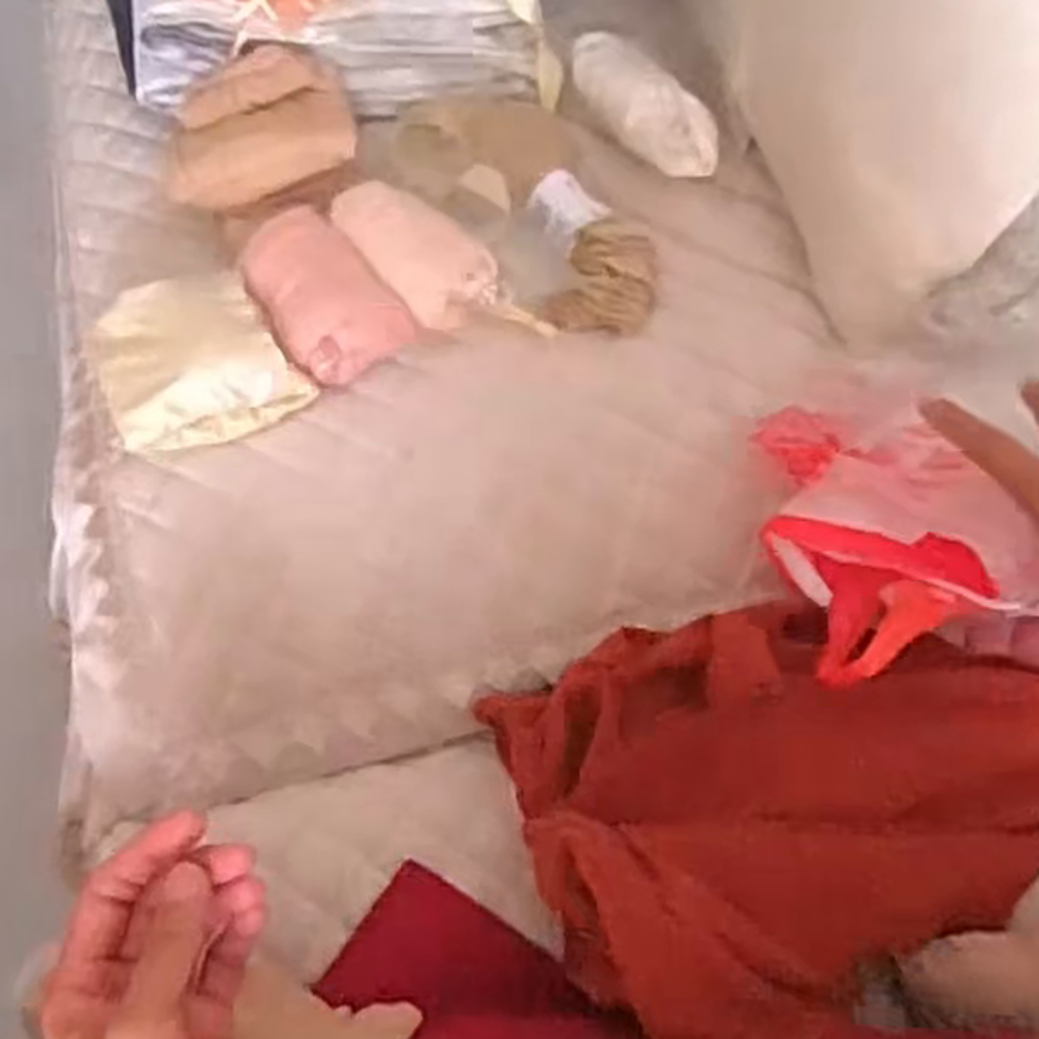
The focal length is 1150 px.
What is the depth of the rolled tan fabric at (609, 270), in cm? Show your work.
Opposite edges: (609, 216), (609, 336)
Real size ≈ 7.3 cm
Apparent size = 336 - 216 = 120 px
Depth = focal length × real size / apparent size = 1150 × 7.3 / 120 = 70.0 cm
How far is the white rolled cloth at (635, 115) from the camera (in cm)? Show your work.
Opposite edges: (571, 44), (717, 171)
Real size ≈ 12.6 cm
Apparent size = √((717 - 571)² + (171 - 44)²) = 194 px
Depth = focal length × real size / apparent size = 1150 × 12.6 / 194 = 74.7 cm
